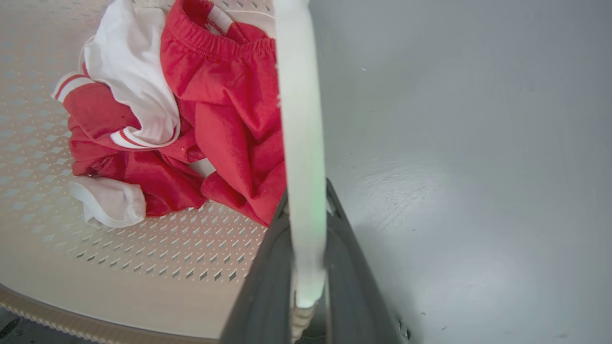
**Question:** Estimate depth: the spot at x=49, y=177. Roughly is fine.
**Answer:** Estimated at 23cm.

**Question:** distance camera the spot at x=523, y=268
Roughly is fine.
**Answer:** 24cm.

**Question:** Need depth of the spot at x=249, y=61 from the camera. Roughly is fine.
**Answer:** Approximately 20cm.

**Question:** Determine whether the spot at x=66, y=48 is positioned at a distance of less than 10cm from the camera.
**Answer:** No

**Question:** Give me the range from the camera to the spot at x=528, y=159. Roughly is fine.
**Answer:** Close to 21cm.

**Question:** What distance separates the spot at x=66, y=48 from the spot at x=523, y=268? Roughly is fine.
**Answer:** approx 52cm

